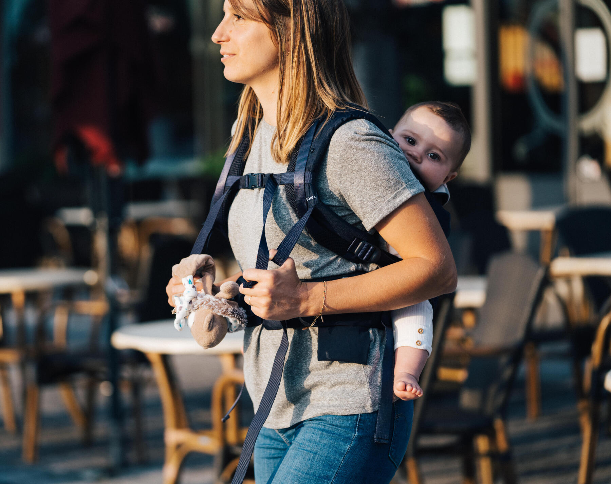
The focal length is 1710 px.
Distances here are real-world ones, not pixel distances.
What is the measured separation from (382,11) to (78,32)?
474 cm

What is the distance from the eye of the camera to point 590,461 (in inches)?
297

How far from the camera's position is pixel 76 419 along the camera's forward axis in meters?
10.3

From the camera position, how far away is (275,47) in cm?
346

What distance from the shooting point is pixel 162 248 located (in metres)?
9.56

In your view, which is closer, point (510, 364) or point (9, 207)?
point (510, 364)

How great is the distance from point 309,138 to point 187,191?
18.8m

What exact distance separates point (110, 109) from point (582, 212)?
341 centimetres

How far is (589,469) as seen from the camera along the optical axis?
7.52m

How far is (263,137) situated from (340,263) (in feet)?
1.49

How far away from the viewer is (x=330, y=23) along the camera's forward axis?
3424mm

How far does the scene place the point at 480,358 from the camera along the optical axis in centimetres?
704

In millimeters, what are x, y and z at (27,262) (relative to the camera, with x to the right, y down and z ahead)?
(-2228, 167, 13695)

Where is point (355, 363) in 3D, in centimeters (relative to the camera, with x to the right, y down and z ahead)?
(10, 24, 332)

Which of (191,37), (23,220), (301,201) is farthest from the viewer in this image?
(191,37)

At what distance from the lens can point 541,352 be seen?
11.6m

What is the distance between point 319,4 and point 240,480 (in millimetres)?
971

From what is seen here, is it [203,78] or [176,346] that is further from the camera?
[203,78]

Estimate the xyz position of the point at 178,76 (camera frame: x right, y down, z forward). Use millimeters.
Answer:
(-1795, -2340, 24078)

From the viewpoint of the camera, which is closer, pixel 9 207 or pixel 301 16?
pixel 301 16

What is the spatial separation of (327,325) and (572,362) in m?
8.86

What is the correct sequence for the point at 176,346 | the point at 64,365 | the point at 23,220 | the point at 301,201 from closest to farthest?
the point at 301,201
the point at 176,346
the point at 64,365
the point at 23,220

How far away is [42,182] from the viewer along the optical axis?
24.0 m
